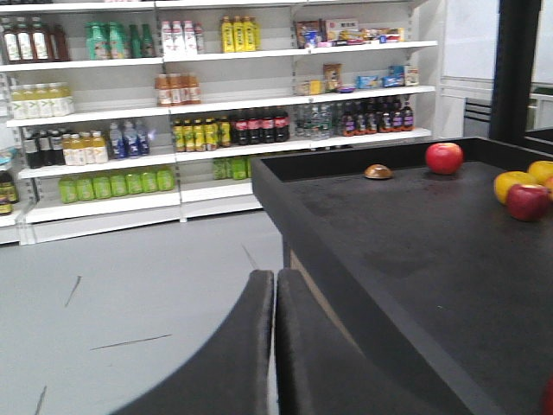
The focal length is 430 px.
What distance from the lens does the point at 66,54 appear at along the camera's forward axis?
102.15 inches

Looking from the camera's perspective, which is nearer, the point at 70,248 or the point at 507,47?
the point at 507,47

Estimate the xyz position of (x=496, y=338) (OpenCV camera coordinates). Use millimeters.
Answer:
(274, 178, 533)

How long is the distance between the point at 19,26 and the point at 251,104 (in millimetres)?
1333

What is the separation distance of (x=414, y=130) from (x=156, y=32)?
187.6cm

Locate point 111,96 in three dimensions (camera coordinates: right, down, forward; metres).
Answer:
(-1.060, -0.635, 2.802)

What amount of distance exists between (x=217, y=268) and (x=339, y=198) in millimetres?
1249

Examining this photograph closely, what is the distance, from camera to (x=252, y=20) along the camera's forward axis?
2.709 meters

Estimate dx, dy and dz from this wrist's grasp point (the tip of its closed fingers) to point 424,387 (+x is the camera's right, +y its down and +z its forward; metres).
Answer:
(0.143, 0.154, 0.290)

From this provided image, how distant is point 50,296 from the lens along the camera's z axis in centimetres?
198.3

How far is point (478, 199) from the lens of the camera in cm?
99.8

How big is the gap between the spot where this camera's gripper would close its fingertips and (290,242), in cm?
74.2

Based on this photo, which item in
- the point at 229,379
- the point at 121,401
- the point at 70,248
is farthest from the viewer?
the point at 70,248

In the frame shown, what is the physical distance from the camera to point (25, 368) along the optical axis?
1523mm

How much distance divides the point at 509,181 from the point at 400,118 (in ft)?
7.127

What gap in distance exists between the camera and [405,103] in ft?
10.179

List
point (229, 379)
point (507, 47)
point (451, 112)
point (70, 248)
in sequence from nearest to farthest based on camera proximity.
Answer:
point (229, 379) → point (507, 47) → point (70, 248) → point (451, 112)

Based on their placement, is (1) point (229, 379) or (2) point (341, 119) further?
(2) point (341, 119)

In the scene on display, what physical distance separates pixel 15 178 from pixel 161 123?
989 millimetres

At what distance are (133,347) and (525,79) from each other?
5.145 feet

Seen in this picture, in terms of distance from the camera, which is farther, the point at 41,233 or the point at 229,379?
the point at 41,233

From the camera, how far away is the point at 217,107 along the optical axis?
2.717 meters

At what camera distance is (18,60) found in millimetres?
2370

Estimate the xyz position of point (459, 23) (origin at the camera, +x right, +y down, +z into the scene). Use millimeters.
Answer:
(1012, -933, 2362)

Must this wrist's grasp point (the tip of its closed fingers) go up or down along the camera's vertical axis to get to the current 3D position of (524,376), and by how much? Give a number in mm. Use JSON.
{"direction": "down", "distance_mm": 169}

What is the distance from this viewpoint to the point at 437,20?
118.87 inches

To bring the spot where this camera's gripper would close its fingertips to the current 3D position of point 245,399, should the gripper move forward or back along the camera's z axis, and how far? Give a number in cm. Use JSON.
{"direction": "back", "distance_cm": 5.9}
